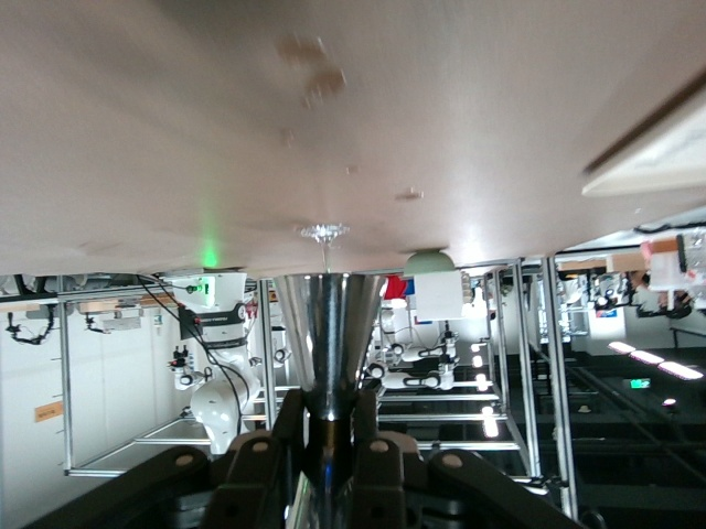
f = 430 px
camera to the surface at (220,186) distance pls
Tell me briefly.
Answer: The surface at (220,186) sits about 12.4 in away.
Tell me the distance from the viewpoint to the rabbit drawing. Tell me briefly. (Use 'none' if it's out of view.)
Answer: none
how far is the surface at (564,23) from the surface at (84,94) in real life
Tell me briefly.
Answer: Roughly 7.0 in.
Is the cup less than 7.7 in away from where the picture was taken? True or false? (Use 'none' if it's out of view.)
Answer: True
